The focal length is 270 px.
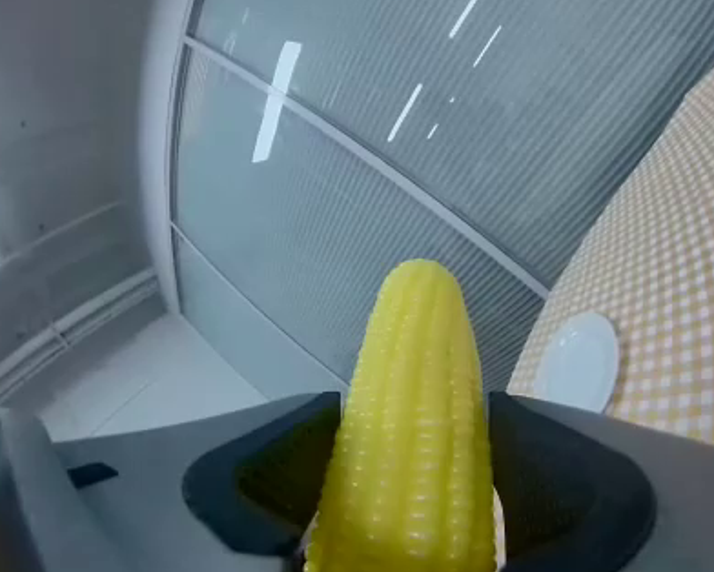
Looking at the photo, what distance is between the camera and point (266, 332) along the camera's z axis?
1595 millimetres

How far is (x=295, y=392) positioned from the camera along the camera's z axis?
1.842 m

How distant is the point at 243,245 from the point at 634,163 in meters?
1.482

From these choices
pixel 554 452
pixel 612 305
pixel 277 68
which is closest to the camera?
pixel 554 452

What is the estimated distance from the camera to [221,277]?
1572mm

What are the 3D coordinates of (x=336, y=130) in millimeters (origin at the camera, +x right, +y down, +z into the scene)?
(-76, -464, 760)

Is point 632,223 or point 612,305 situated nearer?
point 612,305

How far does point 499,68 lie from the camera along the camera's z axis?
46.0 cm

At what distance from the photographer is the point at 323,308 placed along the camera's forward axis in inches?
47.90

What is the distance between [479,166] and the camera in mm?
609

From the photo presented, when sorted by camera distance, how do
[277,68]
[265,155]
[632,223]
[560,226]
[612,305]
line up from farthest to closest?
[265,155], [277,68], [560,226], [632,223], [612,305]

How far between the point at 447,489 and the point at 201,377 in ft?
8.542

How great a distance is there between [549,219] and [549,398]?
0.505 m

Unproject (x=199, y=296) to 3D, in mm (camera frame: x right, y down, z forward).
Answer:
(-1121, 83, 1896)

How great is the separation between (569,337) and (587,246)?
227mm

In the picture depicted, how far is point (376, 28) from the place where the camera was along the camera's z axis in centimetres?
54.7

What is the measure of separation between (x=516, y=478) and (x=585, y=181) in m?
0.713

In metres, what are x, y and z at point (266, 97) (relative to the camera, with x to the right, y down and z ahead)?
(-0.336, -0.638, 0.830)

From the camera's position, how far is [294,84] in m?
0.755

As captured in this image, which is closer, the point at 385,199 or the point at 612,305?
the point at 612,305

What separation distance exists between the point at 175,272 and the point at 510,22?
233.1 cm

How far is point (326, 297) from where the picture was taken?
116.5 centimetres

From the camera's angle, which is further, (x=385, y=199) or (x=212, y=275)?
(x=212, y=275)
